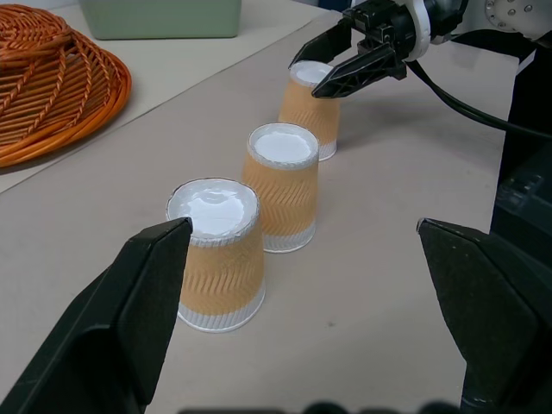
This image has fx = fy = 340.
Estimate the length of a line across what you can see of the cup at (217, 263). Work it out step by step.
Actual size: about 10.0 cm
Edge pixels: (210, 179), (224, 331)
Size in pixels = sqrt((224 - 210)^2 + (331 - 179)^2) = 153 px
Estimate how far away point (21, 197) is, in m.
0.290
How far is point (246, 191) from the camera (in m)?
0.201
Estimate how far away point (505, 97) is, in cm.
50.2
